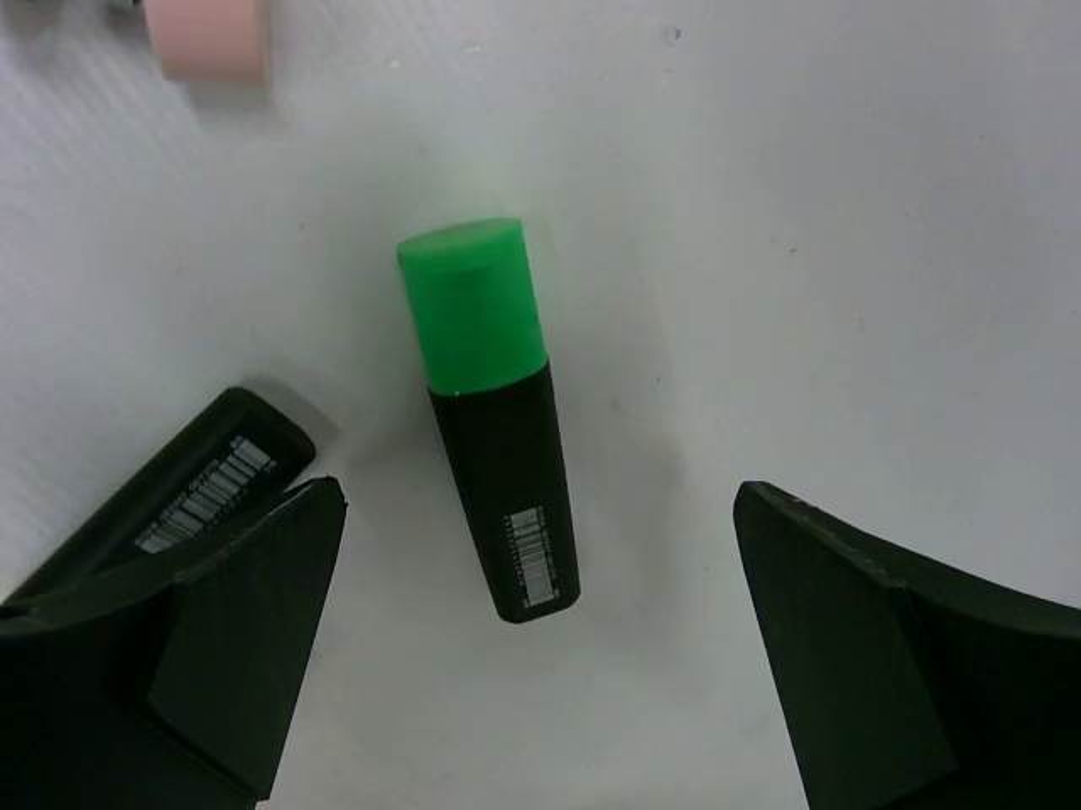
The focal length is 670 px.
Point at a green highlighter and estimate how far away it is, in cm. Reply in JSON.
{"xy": [467, 270], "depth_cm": 13.1}
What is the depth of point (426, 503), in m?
0.168
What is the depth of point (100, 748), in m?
0.071
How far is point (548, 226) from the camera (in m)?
0.147
